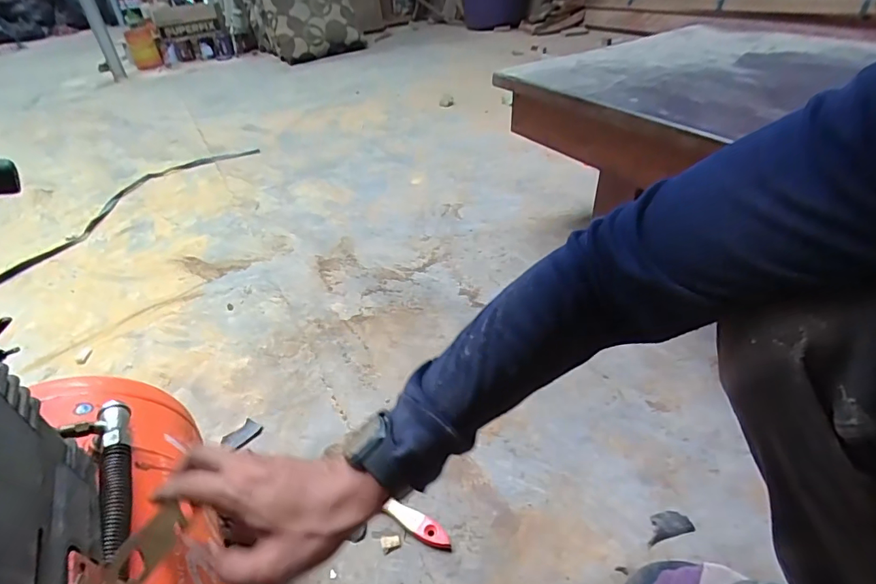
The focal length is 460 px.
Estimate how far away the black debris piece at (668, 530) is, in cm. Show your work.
Endpoints: (647, 544), (694, 526)
Actual span ≈ 5.8 cm
Apparent span = √((694 - 647)² + (544 - 526)²) = 50 px
Depth = focal length · actual span / apparent span = 460 · 5.8 / 50 = 53.4 cm
